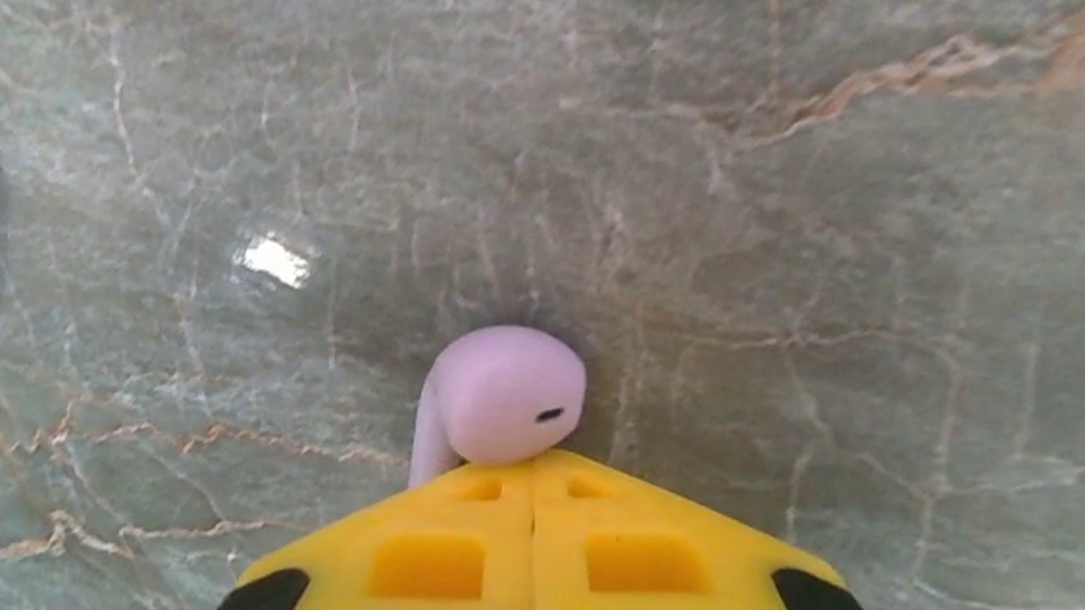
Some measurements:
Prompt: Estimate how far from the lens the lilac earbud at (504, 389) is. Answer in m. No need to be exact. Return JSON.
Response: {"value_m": 0.08}

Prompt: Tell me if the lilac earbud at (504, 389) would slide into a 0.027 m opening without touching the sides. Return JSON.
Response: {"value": true}

